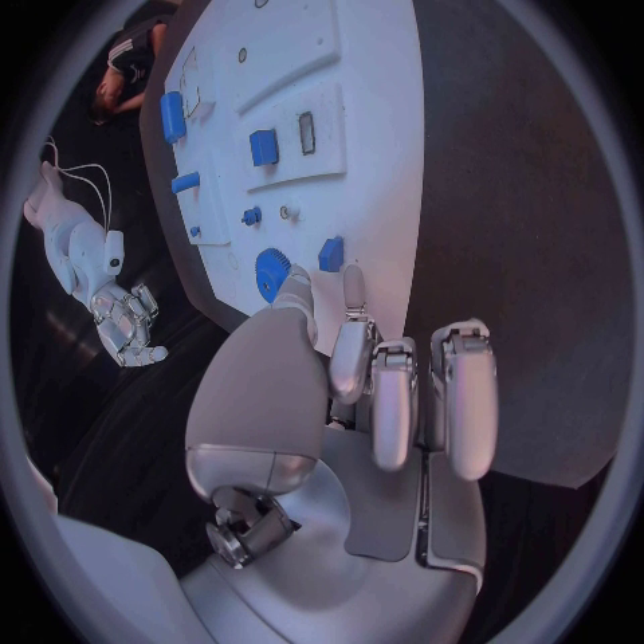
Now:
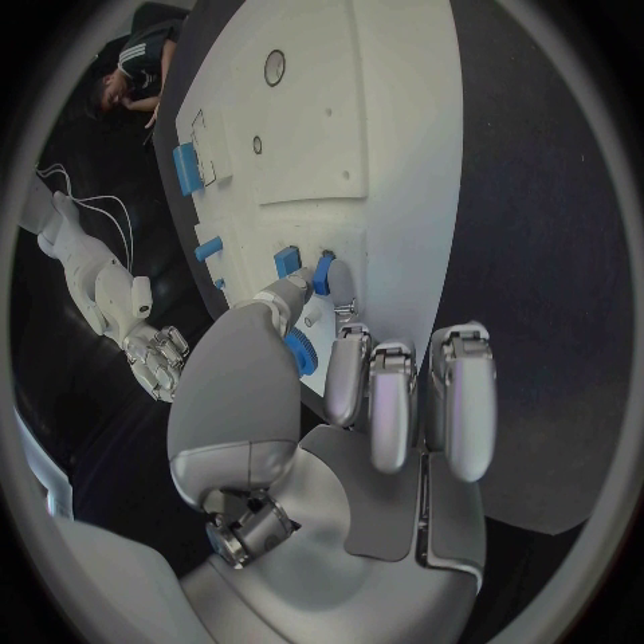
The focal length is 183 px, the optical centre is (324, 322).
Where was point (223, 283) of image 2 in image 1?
[199, 231]
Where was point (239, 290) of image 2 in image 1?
[215, 232]
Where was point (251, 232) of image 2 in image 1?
[229, 151]
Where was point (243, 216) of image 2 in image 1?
[222, 138]
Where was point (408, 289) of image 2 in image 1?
[391, 125]
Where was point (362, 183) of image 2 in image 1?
[335, 43]
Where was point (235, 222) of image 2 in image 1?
[214, 150]
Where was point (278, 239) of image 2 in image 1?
hidden
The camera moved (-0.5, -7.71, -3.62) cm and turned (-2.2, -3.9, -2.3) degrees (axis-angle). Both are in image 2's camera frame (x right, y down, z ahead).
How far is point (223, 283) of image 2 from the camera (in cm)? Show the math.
Match in image 1: (199, 231)
Lens distortion: too large to triangulate
Depth by eye ≈ 28.6 cm
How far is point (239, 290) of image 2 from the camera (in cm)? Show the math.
Match in image 1: (215, 232)
Lens distortion: too large to triangulate
Depth by eye ≈ 26.6 cm
